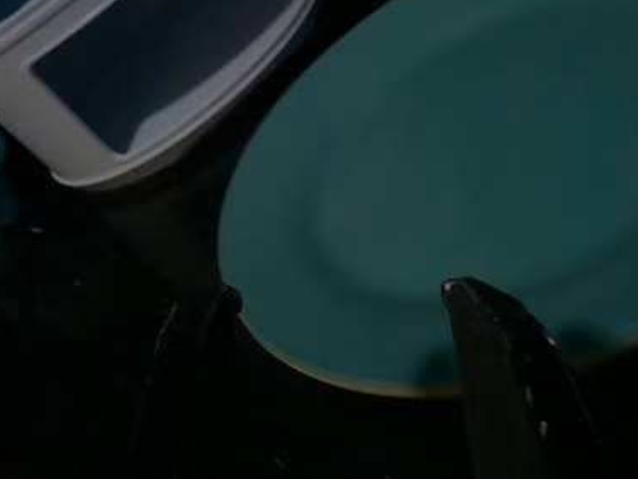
the depth at the blue plate at x=547, y=135? [centimeters]
approx. 23.5 centimetres
the camera and point x=150, y=201 more than 20 centimetres apart? Reply YES or NO.
YES
Identify the one closer to the camera: point x=53, y=423 or point x=375, y=281.
point x=375, y=281
what's the real distance point x=528, y=282 to the blue plate at x=547, y=135
[centimeters]
approx. 6.2 centimetres
4 centimetres: is point x=520, y=427 farther than that from the camera? Reply YES or NO.
YES
Give me the depth of point x=528, y=282. [centimeters]
approx. 20.0 centimetres
Range to point x=397, y=294? [centimeters]
approx. 22.6 centimetres
